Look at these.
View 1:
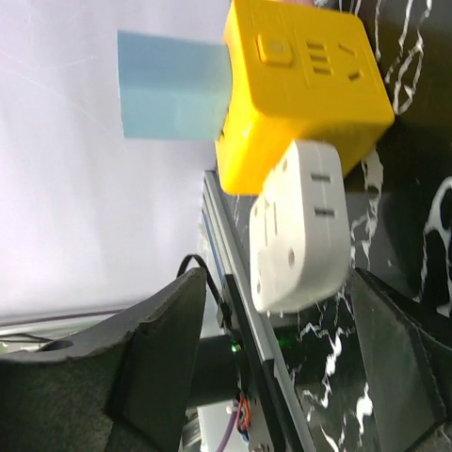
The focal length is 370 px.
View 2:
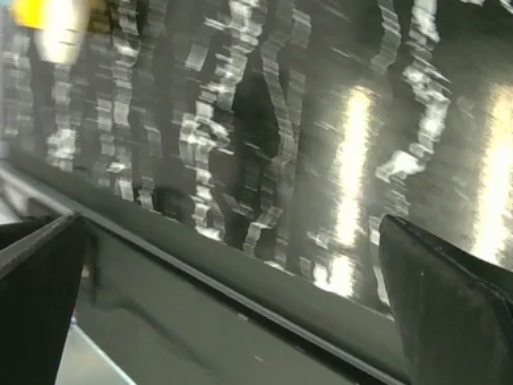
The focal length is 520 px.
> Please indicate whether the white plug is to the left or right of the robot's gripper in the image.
left
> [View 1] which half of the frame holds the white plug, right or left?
right
